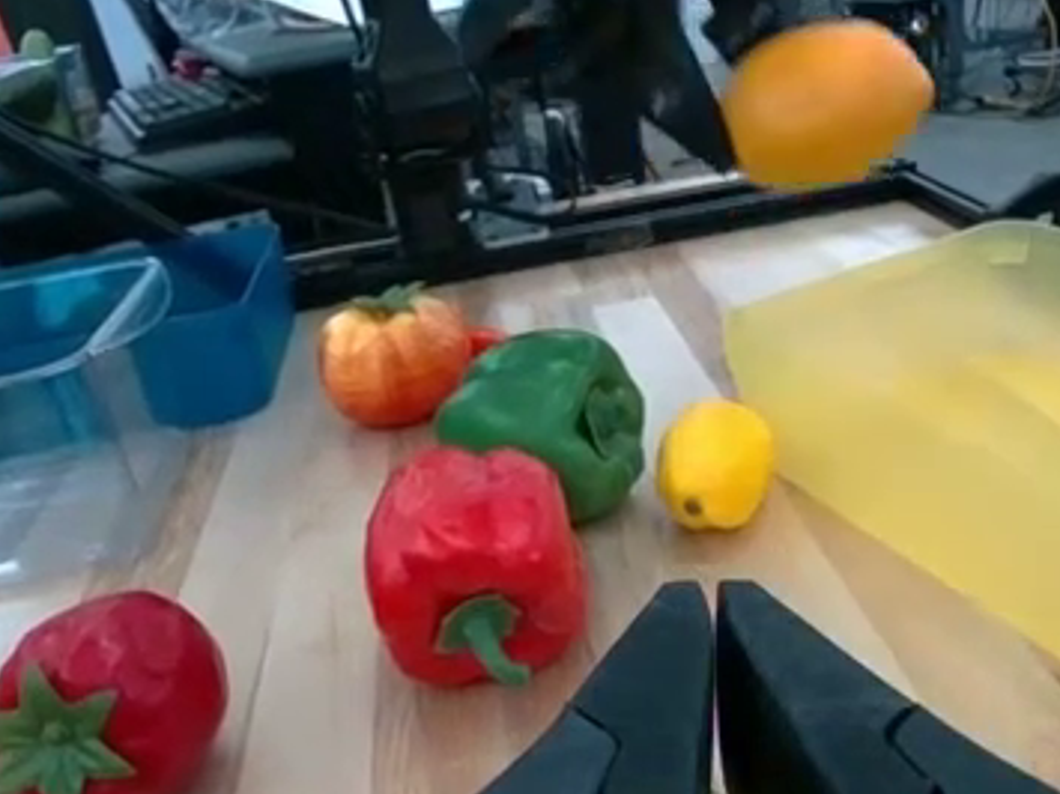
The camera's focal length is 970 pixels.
Quick check: width of the red pepper seen at <476, 565>?
a: 0.071m b: 0.111m
Answer: a
I need to know which is nearer the camera, the red tomato seen at <100, 726> or the green pepper seen at <550, 401>.
a: the green pepper b: the red tomato
Answer: b
